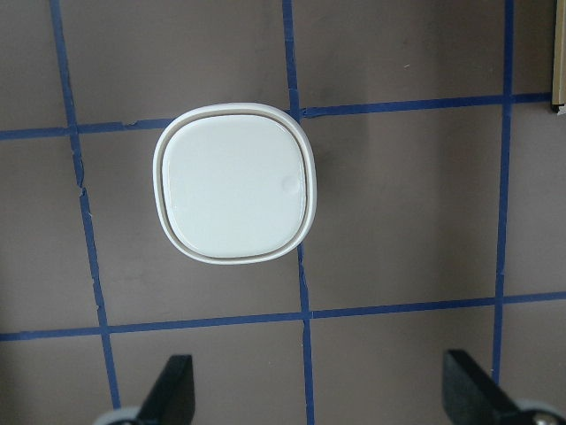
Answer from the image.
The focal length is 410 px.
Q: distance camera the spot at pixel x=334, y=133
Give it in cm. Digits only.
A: 46.0
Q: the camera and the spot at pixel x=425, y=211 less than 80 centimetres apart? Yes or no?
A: yes
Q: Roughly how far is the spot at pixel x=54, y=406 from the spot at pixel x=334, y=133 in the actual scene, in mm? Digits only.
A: 490
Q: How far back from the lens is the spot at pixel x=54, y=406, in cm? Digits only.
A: 51.8
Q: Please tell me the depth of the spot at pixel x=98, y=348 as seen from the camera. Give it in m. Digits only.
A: 0.502
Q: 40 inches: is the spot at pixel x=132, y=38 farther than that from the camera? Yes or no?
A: no
